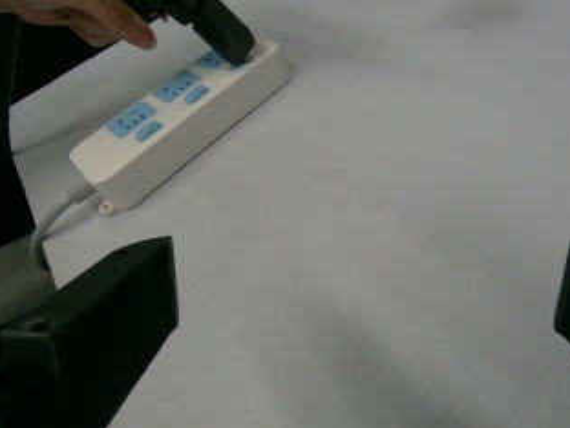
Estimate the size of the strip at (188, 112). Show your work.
Actual size ~ 16.0 cm
Endpoints: (91, 186), (278, 45)
Apparent size = sqrt((278 - 91)**2 + (186 - 45)**2) = 234 px
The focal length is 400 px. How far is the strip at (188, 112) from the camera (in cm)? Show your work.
Depth = focal length * actual size / apparent size = 400 * 16.0 / 234 = 27.4 cm
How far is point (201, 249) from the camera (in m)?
0.224
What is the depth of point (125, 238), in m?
0.252
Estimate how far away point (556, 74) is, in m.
0.220
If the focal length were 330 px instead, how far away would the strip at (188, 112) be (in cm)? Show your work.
Depth = focal length * actual size / apparent size = 330 * 16.0 / 234 = 22.6 cm
